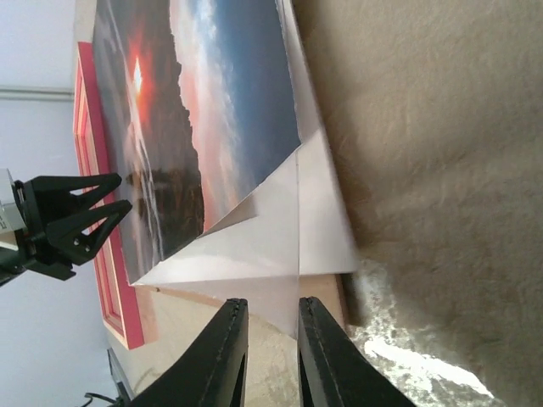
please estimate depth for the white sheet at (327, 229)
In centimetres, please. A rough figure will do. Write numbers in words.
Eleven centimetres.
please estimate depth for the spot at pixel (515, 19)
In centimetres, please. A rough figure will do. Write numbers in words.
Six centimetres.
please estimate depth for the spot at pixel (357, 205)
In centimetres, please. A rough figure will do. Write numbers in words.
Ten centimetres.
